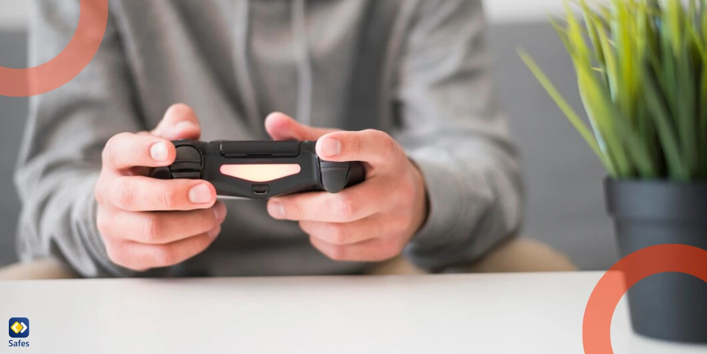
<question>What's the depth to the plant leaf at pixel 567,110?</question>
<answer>53.9 cm, roughly.</answer>
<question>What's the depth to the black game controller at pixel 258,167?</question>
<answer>59.4 cm, roughly.</answer>
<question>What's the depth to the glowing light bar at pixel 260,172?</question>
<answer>59.6 cm, roughly.</answer>
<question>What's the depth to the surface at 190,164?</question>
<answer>59.2 cm, roughly.</answer>
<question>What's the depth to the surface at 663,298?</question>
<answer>50.1 cm, roughly.</answer>
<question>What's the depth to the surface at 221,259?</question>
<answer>86.4 cm, roughly.</answer>
